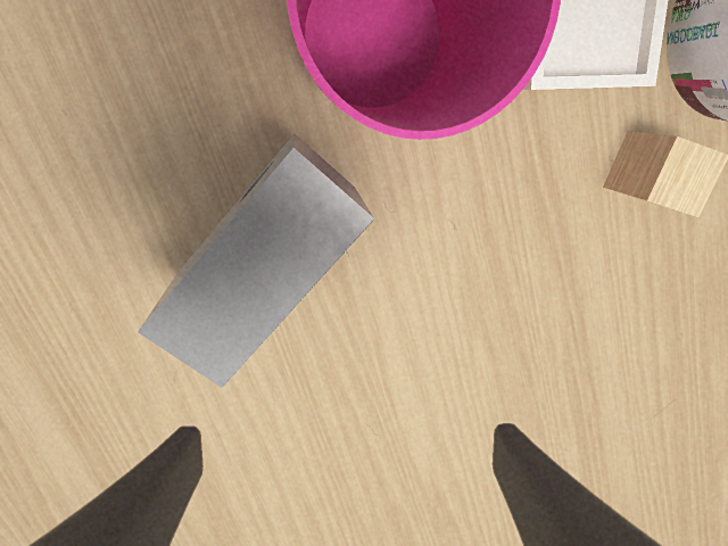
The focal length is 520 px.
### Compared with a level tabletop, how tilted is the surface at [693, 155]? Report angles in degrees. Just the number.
0

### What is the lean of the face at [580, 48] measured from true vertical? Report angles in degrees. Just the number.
90

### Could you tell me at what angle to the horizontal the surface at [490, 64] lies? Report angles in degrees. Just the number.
88

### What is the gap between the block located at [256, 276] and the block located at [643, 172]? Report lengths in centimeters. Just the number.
15.3

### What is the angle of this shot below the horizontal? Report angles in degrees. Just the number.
70

